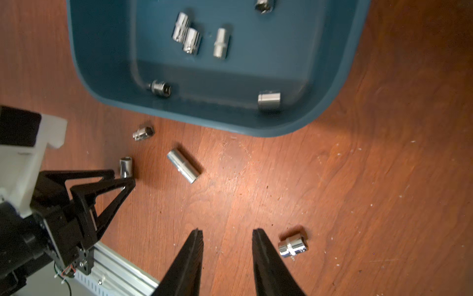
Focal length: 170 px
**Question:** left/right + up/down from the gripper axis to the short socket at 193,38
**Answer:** left: 1.6 in; up: 4.1 in

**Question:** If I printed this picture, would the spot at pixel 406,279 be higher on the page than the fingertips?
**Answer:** nope

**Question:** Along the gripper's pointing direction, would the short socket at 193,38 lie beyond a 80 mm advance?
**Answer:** yep

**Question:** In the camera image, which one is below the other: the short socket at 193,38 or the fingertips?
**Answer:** the fingertips

